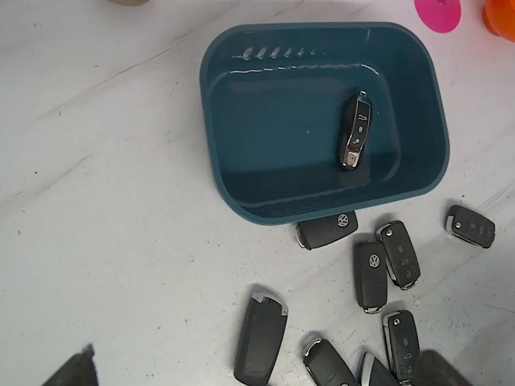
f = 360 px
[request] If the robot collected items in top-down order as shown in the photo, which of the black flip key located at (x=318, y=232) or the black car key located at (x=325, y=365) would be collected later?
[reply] The black car key
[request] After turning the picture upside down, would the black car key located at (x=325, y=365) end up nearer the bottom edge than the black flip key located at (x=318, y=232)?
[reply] No
